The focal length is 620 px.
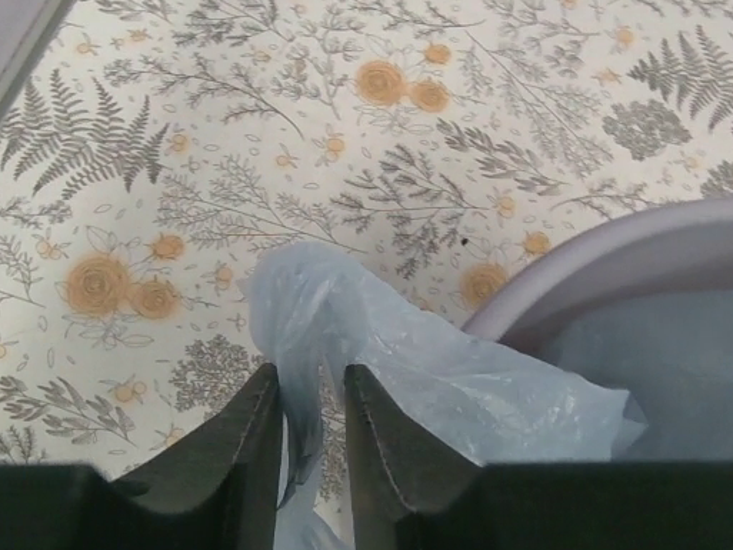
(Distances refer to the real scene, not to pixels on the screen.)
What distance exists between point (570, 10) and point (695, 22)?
0.113m

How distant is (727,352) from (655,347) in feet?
0.076

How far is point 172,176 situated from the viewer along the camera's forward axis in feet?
1.457

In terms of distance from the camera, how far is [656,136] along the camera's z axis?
518 millimetres

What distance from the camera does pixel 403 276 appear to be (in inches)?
17.82

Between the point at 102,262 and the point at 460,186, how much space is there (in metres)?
0.271

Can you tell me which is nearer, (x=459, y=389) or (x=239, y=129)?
(x=459, y=389)

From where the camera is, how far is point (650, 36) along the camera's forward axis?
543mm

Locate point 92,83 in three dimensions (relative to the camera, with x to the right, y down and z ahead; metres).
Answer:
(-0.208, -0.145, 0.453)

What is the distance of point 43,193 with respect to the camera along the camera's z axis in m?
0.426

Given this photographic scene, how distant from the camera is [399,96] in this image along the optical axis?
49.0 cm

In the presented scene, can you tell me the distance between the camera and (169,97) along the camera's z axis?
459 mm

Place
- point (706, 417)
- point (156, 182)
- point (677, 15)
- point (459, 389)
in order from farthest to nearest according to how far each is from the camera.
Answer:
point (677, 15), point (156, 182), point (706, 417), point (459, 389)

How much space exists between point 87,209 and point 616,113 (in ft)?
1.384

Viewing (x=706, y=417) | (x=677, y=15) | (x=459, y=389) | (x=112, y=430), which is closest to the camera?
(x=459, y=389)

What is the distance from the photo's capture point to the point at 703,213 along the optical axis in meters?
0.190

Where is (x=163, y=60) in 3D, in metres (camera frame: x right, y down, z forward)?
(-0.157, -0.165, 0.466)

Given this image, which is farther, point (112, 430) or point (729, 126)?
point (729, 126)

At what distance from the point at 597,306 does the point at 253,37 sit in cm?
37.1

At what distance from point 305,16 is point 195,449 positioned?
470mm

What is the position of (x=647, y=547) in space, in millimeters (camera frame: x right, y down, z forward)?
(14, 14, 32)

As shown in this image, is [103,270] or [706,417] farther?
[103,270]

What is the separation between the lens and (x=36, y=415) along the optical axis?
1.274ft
